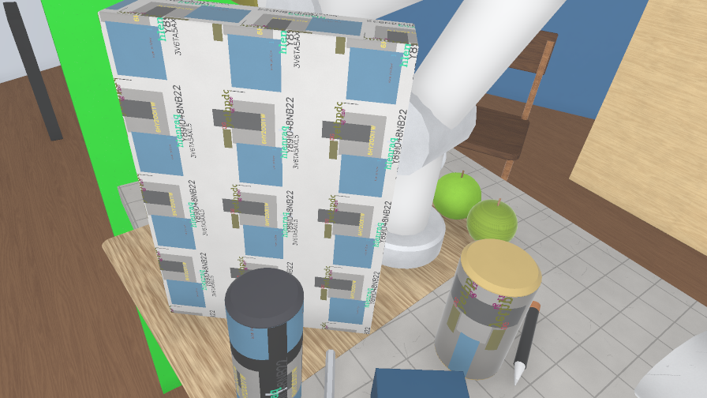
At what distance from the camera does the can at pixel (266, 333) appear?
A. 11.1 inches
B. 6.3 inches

A. 11.1 inches

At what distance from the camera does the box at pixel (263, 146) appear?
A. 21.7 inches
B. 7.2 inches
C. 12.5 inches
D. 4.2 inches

C. 12.5 inches

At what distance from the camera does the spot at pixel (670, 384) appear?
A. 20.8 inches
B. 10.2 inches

B. 10.2 inches

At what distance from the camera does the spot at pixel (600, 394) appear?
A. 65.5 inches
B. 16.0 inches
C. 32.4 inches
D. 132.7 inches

B. 16.0 inches

